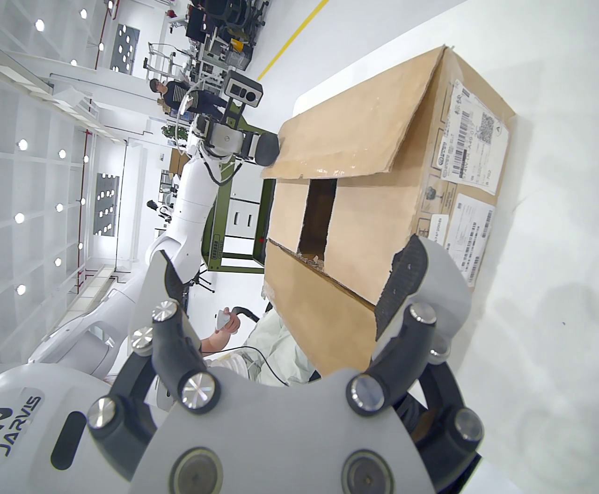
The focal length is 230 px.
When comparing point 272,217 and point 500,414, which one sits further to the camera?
point 272,217

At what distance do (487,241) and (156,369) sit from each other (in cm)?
34.7

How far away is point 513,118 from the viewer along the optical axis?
24.1cm

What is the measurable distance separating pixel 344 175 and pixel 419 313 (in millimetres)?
190

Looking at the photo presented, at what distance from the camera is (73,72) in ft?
14.251

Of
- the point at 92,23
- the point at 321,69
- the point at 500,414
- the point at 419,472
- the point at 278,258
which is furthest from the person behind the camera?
the point at 92,23

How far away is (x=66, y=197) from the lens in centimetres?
538.4

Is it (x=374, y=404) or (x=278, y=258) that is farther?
(x=278, y=258)

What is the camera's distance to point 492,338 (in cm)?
25.1

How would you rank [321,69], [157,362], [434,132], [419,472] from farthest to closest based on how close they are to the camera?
[321,69]
[434,132]
[157,362]
[419,472]

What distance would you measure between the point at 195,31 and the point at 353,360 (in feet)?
17.116

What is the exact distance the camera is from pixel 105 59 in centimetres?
484.0

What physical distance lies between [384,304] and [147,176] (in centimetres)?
731.2

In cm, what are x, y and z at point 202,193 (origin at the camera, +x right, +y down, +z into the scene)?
(-21.7, -10.8, 51.8)

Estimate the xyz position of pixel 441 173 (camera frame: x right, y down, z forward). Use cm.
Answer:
(13.4, -6.0, 19.7)

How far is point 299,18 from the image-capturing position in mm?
2222

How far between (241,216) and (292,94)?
1.354 meters

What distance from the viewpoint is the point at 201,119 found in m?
0.339

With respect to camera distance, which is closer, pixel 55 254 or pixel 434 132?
pixel 434 132

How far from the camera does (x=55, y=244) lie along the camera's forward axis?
5.202 metres

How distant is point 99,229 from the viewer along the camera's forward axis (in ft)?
19.905

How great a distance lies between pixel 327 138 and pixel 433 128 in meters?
0.134

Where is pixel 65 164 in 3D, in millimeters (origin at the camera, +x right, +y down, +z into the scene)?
(-5827, -1915, 5211)
